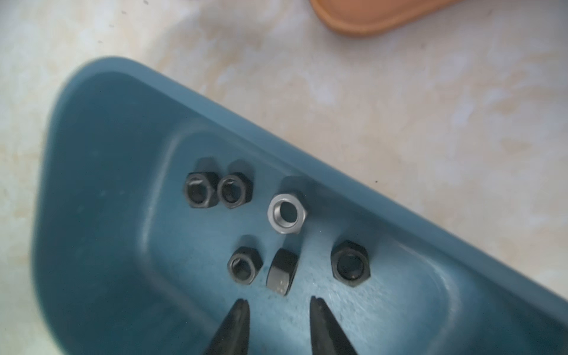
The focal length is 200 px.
Is the silver nut at column 287, row 210 narrow enough to fit between fingers that open to 4 cm?
(A) Yes
(B) No
Answer: A
Is the black nut at column 350, row 256 less broad than 1 cm?
(A) Yes
(B) No
Answer: B
The spot occupied by the silver nut at column 287, row 210 is where the black nut at column 350, row 256 needs to end up; what move in the camera's left/right, up/down and forward/back directions gets it there?
(A) left 4 cm; down 2 cm; forward 1 cm
(B) left 4 cm; up 2 cm; forward 1 cm
(C) right 4 cm; down 2 cm; forward 1 cm
(D) right 4 cm; up 2 cm; forward 1 cm
Answer: B
